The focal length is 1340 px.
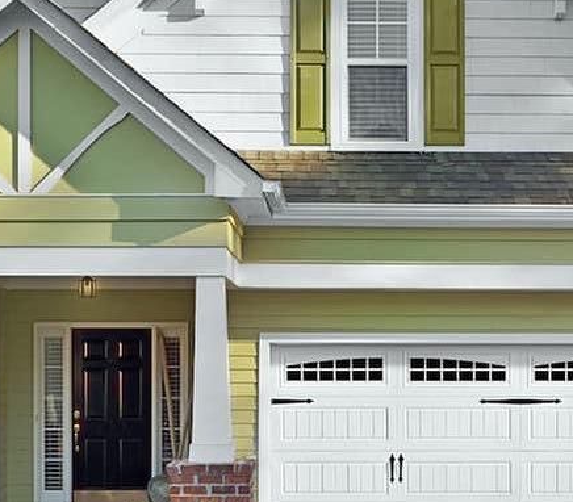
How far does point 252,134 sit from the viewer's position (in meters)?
12.8

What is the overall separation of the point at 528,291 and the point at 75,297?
4.87 meters

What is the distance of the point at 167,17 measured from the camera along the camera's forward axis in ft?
42.1

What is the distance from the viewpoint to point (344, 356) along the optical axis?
12.9 metres

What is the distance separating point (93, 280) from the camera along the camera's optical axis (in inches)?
552

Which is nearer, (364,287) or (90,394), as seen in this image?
(364,287)

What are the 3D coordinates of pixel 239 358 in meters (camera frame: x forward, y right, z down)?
(12.98, -0.44, 1.02)

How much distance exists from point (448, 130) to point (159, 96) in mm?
3375

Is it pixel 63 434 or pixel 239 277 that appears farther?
pixel 63 434

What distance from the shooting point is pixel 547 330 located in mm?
12788

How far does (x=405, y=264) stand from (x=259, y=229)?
1.39 meters

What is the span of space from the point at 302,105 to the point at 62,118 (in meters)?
2.83

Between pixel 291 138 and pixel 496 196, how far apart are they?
2079 millimetres

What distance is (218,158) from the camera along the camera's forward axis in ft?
34.5

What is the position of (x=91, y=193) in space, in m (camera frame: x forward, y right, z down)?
(10.72, -1.54, -0.46)

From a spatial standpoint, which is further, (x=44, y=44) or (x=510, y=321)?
(x=510, y=321)

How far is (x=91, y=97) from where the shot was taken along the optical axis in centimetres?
1072

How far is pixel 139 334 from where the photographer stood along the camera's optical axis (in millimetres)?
14794

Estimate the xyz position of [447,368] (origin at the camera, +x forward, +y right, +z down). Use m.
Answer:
(12.95, 1.56, 1.14)

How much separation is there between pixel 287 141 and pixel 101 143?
2.55m

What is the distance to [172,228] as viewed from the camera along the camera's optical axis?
10717 millimetres
